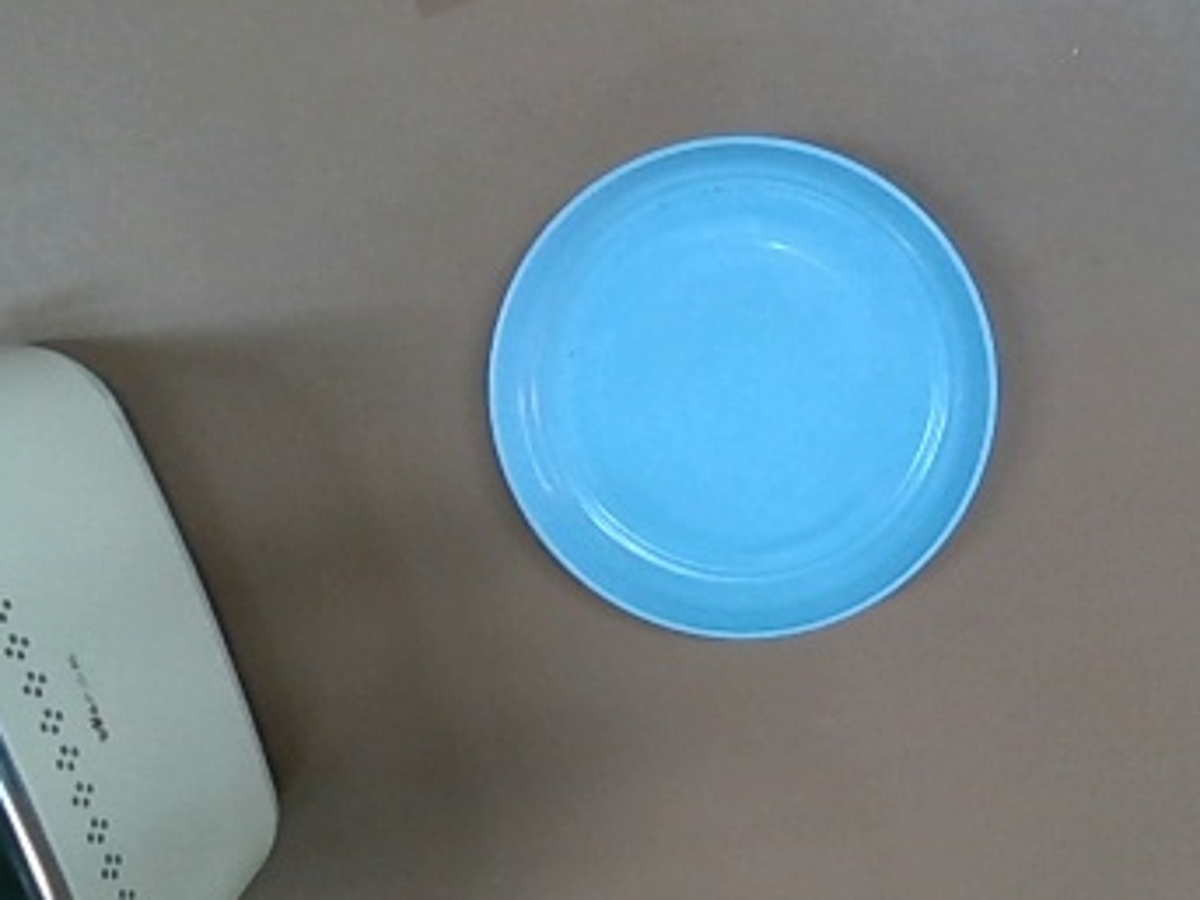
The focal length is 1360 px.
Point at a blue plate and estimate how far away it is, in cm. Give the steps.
Pixel: (739, 365)
Edge pixels: (491, 386), (995, 386)
Size in the image = 995 - 491 = 504 px
Actual size ≈ 19.9 cm
Distance = focal length · actual size / size in the image = 1360 · 19.9 / 504 = 53.7 cm
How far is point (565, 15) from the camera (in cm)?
52.4
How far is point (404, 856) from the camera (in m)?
0.599
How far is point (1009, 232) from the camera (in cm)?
54.0
